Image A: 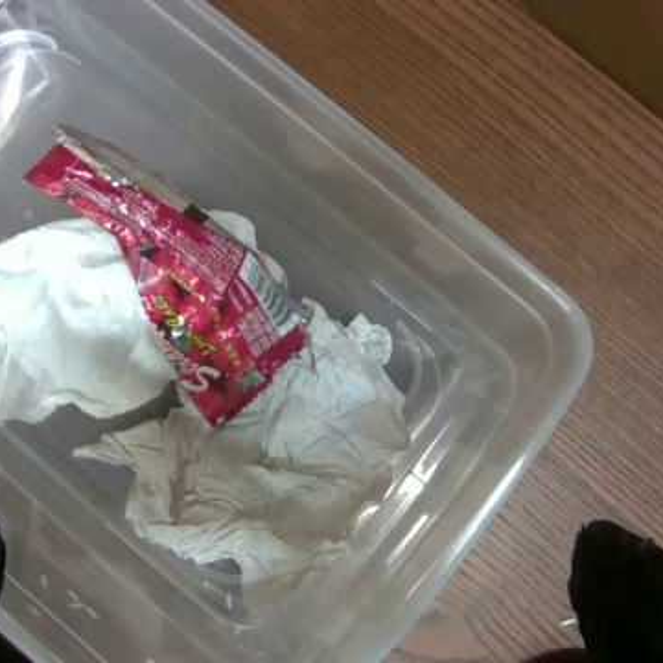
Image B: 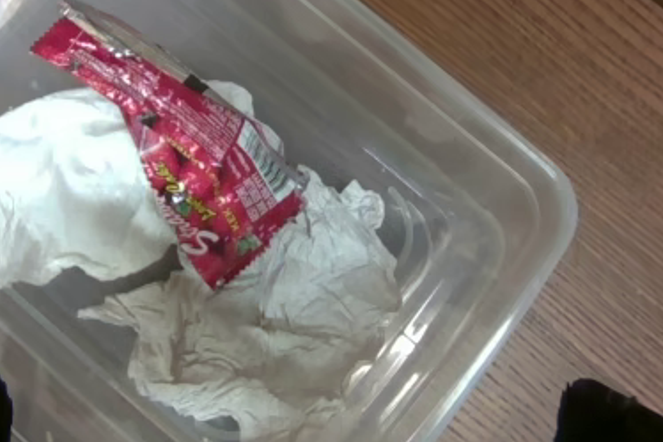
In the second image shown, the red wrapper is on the left.
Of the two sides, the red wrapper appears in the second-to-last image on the left.
